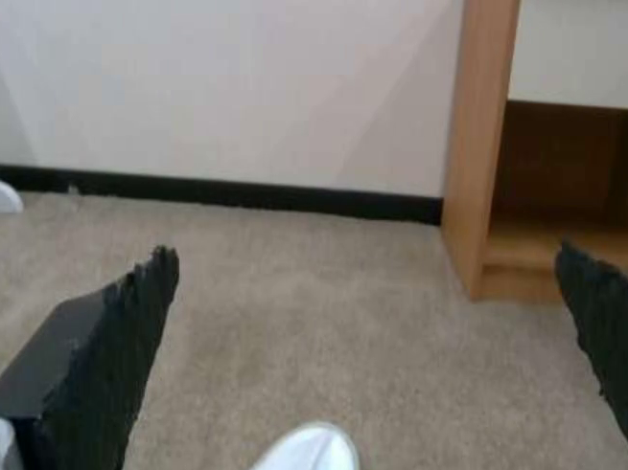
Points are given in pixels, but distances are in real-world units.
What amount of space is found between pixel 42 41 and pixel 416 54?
2.731ft

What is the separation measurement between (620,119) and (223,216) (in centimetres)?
90.0

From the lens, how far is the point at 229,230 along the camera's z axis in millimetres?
1042

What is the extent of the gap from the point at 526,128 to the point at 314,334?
62.7 centimetres

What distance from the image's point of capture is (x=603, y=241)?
895 millimetres

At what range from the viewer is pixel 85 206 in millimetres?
1120

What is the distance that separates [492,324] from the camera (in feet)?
2.531

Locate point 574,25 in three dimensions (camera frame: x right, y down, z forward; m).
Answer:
(0.390, -0.235, 0.692)

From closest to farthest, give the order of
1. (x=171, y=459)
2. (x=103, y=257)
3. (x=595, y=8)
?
(x=171, y=459) < (x=595, y=8) < (x=103, y=257)

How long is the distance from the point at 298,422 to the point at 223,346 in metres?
0.177

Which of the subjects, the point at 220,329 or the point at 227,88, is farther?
the point at 227,88

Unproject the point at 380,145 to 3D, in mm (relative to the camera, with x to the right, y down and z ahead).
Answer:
(155, -154, 1090)

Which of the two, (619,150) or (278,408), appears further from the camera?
(619,150)

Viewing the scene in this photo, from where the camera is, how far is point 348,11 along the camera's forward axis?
1014mm

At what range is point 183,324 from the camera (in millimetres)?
743

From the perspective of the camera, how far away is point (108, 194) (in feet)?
3.856

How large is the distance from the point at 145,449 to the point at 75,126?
800mm

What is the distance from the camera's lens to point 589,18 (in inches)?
27.08

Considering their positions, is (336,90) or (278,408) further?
(336,90)

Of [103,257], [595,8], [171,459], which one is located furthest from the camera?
[103,257]

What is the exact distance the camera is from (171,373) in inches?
25.48

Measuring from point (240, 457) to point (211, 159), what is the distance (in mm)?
704

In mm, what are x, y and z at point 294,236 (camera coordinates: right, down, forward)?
(-41, 4, 1028)
